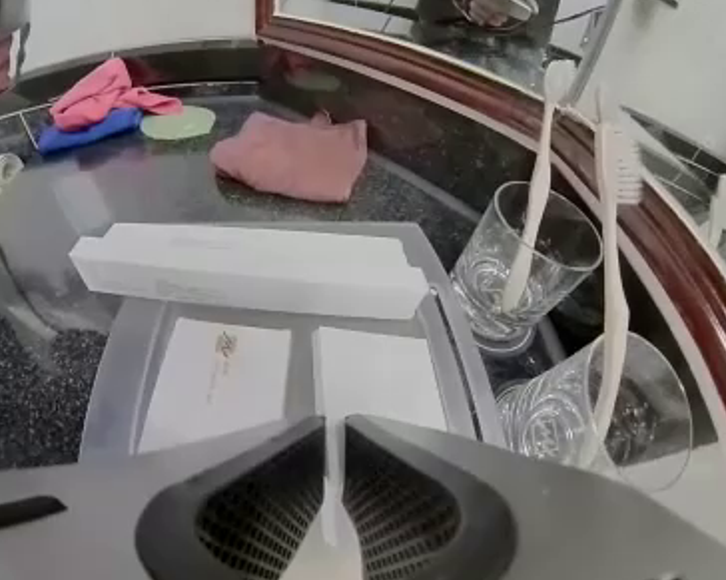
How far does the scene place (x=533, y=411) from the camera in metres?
0.168

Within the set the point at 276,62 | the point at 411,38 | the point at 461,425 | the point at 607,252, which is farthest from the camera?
the point at 276,62

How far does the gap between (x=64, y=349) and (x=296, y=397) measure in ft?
0.604

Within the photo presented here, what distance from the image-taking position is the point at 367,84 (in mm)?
282

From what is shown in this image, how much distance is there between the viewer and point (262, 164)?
27.2cm

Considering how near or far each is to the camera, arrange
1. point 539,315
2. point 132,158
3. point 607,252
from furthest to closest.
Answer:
point 132,158 > point 539,315 > point 607,252

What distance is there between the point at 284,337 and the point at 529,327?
0.172m

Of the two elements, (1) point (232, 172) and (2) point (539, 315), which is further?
(1) point (232, 172)

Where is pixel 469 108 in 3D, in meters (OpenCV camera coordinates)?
(0.097, -0.157, 0.231)

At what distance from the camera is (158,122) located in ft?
1.082

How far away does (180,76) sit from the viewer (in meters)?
0.337

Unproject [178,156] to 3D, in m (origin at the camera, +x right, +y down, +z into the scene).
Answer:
(-0.217, -0.155, 0.295)

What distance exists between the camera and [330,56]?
0.919ft

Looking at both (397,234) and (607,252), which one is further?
(397,234)

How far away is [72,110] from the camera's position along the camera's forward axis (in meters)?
0.263

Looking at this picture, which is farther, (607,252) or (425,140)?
(425,140)

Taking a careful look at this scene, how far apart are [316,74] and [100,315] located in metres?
0.349

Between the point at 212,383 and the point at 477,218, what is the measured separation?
27.6 cm

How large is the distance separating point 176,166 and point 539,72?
36.7cm

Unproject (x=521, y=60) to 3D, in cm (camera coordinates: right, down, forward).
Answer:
(13.0, -17.8, 18.6)

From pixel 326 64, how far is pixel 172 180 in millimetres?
222

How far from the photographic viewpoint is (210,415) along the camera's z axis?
0.399 ft

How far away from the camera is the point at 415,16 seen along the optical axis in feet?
0.695
